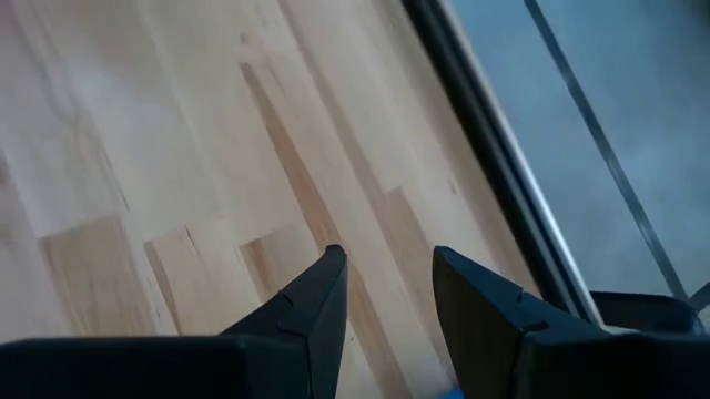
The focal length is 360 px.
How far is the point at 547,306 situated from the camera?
0.07 meters

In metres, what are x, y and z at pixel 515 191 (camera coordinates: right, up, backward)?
(0.112, 0.006, -0.263)

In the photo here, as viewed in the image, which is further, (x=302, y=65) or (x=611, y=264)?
(x=611, y=264)

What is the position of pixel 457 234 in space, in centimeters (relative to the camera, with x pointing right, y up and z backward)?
(6.9, -2.6, -26.0)

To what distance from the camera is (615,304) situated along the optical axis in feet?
0.98

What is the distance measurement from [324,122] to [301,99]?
22 millimetres

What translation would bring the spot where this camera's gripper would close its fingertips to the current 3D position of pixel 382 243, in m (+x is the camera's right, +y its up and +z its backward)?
(0.003, -0.011, -0.132)

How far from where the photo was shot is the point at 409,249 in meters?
0.25

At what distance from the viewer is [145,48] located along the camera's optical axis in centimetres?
22.0

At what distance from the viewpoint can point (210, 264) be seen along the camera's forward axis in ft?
0.68

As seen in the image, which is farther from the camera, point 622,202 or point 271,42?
point 622,202

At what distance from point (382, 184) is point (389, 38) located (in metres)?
0.12

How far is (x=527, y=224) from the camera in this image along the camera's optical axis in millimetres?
263

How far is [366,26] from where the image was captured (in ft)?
0.89

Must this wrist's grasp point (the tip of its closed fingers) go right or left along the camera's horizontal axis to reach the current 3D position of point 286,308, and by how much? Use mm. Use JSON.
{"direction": "left", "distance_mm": 24}

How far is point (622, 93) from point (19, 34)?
2101 millimetres

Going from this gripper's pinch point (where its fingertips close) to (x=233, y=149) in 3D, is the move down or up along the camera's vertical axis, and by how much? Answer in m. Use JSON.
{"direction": "up", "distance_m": 0.050}

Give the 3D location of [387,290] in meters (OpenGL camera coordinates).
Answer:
(0.017, -0.060, -0.236)

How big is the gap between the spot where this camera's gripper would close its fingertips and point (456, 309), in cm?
2.8

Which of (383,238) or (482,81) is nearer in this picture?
(383,238)

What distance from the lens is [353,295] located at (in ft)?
0.75

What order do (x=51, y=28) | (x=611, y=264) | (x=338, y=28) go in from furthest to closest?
(x=611, y=264), (x=338, y=28), (x=51, y=28)

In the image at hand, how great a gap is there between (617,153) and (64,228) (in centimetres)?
193.0

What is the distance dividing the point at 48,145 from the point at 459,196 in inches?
10.09

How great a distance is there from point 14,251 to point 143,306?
0.07 m

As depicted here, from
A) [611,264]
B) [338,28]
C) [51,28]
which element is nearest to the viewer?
[51,28]

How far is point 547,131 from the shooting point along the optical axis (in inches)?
58.80
